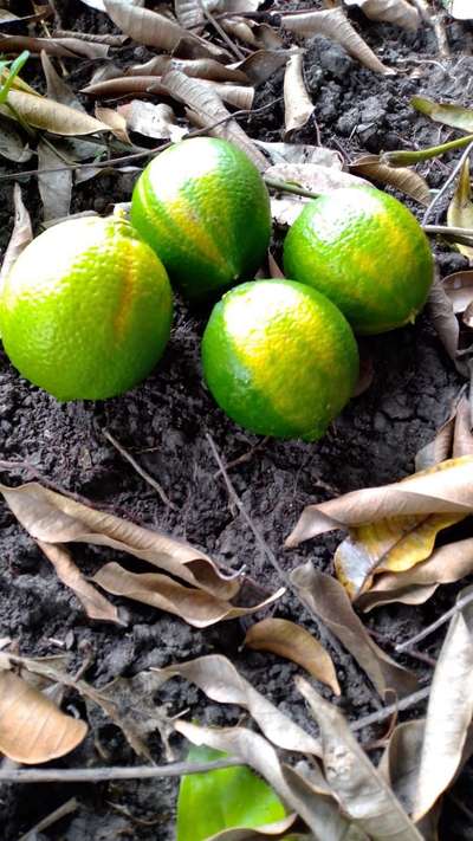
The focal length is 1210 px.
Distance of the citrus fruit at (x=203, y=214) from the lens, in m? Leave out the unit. 0.465
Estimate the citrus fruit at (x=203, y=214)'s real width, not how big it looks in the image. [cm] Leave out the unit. 6.0
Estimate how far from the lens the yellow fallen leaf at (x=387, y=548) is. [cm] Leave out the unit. 43.6
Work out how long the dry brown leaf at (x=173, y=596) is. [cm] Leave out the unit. 6.2
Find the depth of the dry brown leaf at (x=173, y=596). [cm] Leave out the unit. 42.4
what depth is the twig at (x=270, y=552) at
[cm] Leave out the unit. 43.9
